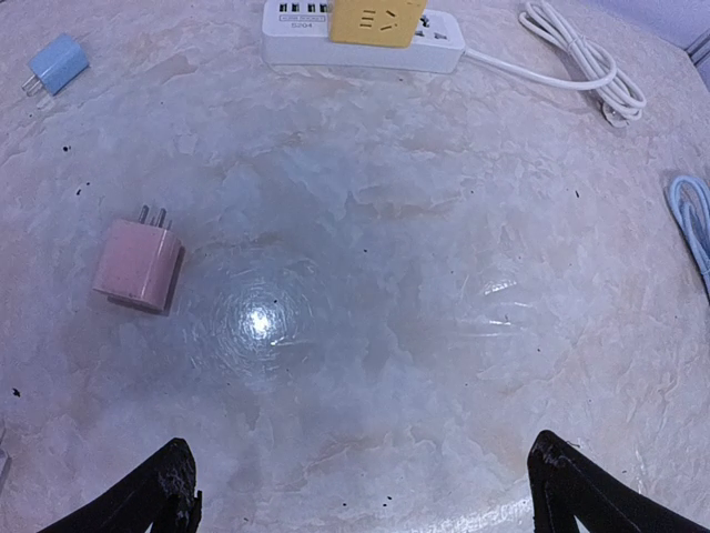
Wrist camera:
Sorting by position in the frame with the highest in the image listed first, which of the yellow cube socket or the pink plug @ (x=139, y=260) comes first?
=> The yellow cube socket.
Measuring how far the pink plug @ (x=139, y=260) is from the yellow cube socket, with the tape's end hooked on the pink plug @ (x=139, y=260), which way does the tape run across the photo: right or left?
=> Right.
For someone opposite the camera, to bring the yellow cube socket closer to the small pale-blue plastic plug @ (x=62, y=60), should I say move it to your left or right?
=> Right.
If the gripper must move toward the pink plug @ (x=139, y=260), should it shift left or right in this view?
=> Left.
